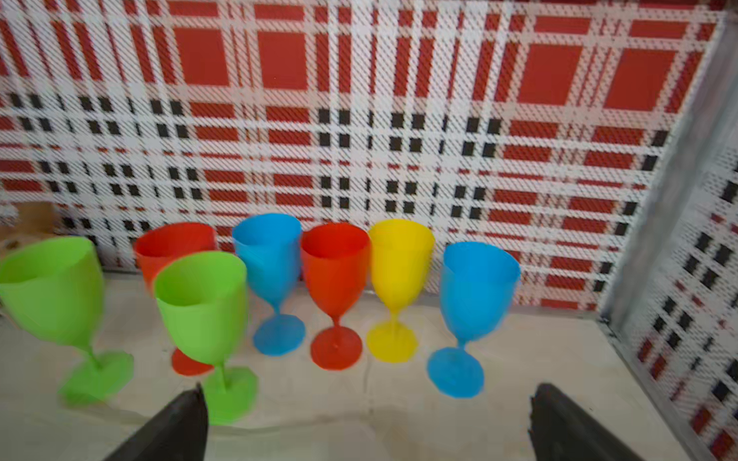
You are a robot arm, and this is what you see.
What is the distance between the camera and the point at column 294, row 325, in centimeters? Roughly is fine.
52 cm
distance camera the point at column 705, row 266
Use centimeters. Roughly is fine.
44 cm
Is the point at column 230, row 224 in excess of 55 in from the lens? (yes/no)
no
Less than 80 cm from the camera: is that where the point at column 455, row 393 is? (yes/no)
yes
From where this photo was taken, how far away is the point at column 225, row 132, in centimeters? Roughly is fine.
52 cm
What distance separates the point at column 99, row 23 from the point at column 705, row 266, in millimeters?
864 mm
